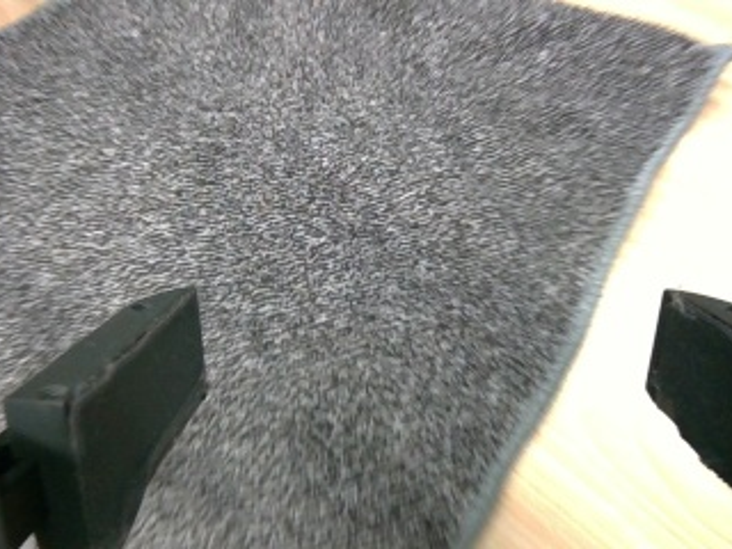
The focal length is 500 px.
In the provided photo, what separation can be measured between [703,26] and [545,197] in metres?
0.127

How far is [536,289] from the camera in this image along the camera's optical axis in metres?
0.161

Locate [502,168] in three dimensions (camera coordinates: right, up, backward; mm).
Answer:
(51, 40, -184)

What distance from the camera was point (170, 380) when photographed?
8.0 cm

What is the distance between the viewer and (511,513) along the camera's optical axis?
0.132 m

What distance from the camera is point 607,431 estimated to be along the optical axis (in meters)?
0.140

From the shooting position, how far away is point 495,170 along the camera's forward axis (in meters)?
0.184

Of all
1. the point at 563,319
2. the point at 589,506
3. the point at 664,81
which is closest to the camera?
the point at 589,506

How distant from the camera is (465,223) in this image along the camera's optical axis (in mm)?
174

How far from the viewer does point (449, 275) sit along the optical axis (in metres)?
0.165

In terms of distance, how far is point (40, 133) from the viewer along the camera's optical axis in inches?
7.84

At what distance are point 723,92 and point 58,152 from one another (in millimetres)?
267

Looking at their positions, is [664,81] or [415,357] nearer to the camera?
[415,357]

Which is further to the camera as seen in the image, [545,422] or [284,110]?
[284,110]

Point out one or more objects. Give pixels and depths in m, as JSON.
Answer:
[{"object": "hem", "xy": [595, 298], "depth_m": 0.159}]

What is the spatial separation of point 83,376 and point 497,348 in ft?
0.388

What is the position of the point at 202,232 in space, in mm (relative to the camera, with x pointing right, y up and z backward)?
(-57, 15, -174)

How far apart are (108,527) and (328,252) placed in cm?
11.5
